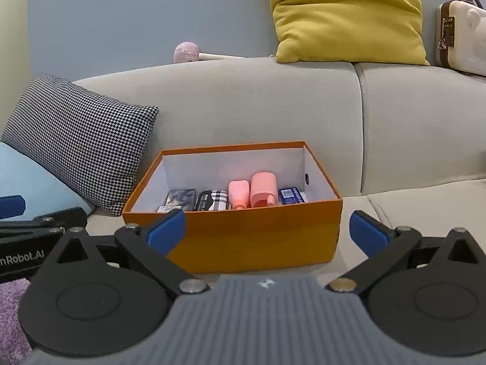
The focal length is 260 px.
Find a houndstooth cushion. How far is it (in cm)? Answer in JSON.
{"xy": [78, 139], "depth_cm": 41.5}
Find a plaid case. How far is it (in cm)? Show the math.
Location: (212, 200)
Edges: (196, 200), (227, 200)
Apparent size = 227 - 196 = 31 px
Real size ≈ 5.7 cm
Depth = focal length · real size / apparent size = 260 · 5.7 / 31 = 47.8 cm
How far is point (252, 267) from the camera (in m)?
0.333
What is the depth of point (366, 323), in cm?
4.2
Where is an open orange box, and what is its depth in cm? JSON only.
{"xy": [259, 228], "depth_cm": 29.9}
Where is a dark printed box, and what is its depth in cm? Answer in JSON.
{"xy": [181, 196], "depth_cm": 45.7}
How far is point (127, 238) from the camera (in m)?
0.075
